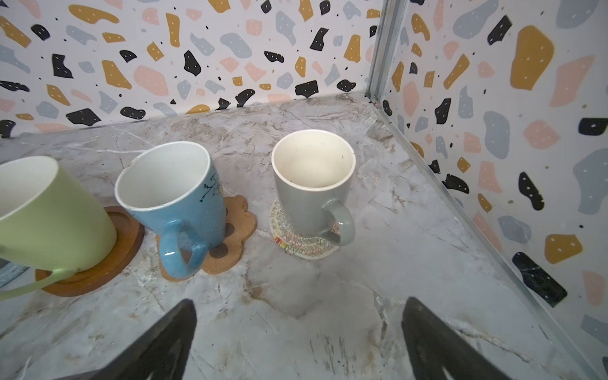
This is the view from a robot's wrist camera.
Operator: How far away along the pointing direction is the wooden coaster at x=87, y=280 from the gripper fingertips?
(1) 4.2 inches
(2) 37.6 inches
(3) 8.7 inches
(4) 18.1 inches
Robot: 1
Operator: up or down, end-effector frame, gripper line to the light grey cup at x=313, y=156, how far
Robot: Up by 0.3 inches
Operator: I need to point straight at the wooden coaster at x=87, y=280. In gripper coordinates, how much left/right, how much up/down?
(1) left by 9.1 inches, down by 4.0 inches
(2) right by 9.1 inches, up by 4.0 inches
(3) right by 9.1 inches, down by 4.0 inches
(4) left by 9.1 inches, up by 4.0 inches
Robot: 1
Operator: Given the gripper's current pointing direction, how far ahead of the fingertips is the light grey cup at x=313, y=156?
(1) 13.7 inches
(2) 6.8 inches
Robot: 2
